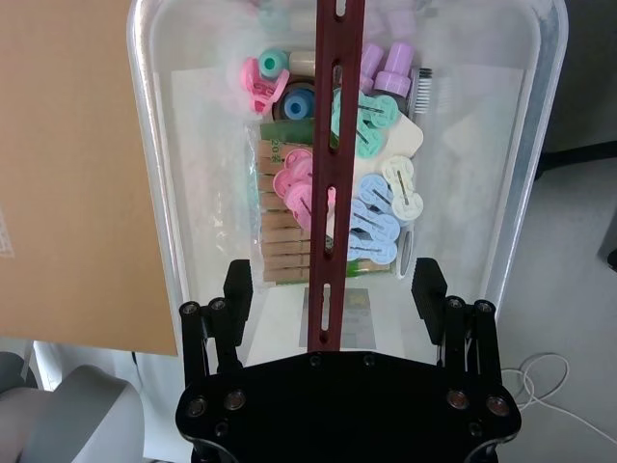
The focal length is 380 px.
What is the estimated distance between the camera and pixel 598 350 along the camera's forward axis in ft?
3.30

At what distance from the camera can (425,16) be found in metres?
0.28

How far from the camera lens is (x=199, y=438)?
100 mm

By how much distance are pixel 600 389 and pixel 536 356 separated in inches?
8.52

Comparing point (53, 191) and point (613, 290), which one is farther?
point (613, 290)

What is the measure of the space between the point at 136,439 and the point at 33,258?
329 mm

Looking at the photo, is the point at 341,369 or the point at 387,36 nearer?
the point at 341,369

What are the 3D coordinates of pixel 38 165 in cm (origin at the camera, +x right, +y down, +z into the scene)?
(-29.3, -7.3, 40.8)

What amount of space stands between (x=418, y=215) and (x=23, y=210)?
0.44m

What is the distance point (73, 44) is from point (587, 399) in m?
1.42

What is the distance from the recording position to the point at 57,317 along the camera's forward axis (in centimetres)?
49.4

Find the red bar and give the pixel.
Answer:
(333, 145)

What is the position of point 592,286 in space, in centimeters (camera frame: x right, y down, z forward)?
(71.6, 13.7, 93.7)

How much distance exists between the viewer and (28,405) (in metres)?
0.54

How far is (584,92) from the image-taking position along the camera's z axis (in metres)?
0.83

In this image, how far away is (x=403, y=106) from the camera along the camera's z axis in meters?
0.31

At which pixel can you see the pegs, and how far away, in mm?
(376, 217), 319 mm

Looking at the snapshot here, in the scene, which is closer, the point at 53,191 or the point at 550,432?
the point at 53,191

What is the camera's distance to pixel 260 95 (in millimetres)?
305
